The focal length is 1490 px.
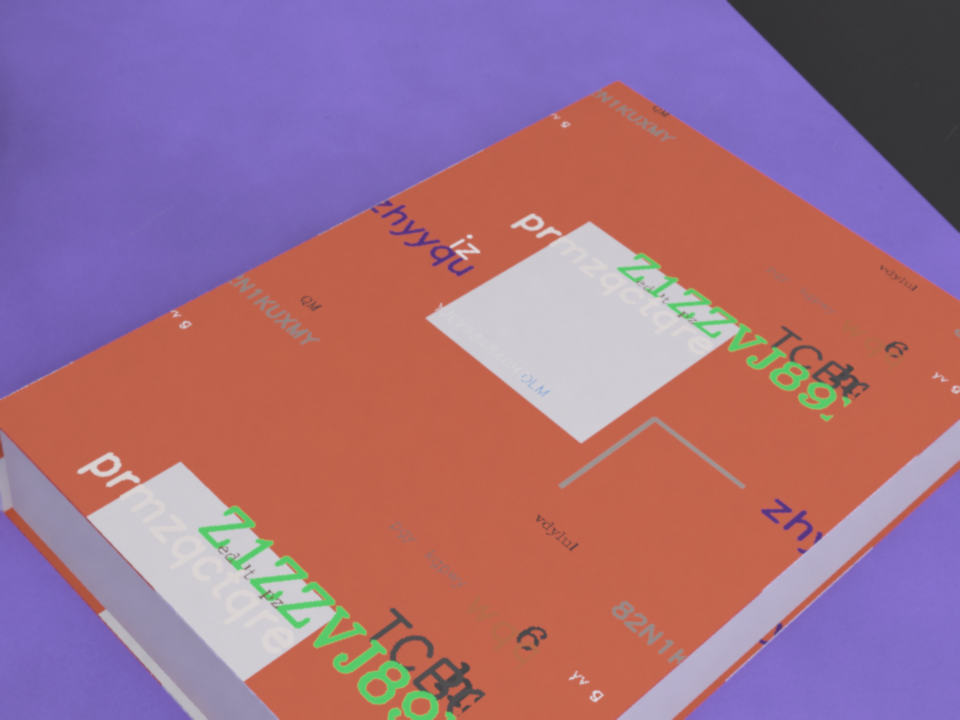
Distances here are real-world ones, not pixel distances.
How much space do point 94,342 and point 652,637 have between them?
16.5 cm

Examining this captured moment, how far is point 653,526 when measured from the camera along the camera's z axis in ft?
1.00

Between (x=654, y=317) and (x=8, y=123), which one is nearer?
(x=654, y=317)

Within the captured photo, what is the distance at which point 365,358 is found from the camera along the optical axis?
330mm

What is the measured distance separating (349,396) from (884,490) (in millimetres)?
121

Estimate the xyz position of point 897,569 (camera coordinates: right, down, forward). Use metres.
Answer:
(0.098, 0.049, 0.349)

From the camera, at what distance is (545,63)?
1.574 ft

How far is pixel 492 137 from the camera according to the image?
0.45 m

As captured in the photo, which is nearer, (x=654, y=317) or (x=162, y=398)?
(x=162, y=398)

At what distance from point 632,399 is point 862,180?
162mm

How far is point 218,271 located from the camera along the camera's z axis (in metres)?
0.39

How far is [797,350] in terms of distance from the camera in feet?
1.14

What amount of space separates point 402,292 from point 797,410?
9.4cm

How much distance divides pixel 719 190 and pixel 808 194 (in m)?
0.07

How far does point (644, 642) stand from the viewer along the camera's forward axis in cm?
28.5

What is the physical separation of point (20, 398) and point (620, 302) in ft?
0.45

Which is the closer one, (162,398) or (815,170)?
(162,398)

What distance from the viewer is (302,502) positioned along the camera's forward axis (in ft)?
0.98

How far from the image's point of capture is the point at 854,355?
349 millimetres

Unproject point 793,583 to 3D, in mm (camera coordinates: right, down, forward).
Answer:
(67, 48, 321)

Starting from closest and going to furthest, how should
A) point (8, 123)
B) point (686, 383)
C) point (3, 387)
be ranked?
point (686, 383)
point (3, 387)
point (8, 123)

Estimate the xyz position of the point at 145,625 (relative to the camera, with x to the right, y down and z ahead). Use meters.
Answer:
(-0.068, 0.054, 0.302)

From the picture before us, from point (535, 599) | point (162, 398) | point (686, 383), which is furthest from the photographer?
point (686, 383)
